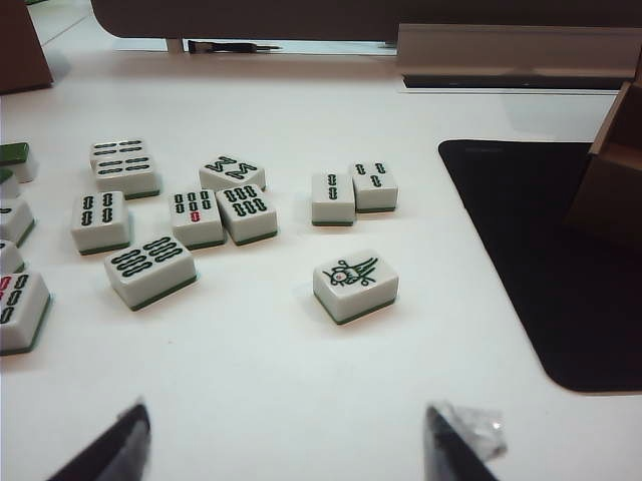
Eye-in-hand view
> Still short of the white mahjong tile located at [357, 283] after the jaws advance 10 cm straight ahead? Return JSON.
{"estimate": true}
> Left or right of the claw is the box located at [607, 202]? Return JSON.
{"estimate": "right"}
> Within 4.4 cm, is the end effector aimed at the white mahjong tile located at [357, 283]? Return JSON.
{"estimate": false}
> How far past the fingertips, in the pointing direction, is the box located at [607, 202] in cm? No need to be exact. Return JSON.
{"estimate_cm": 23}
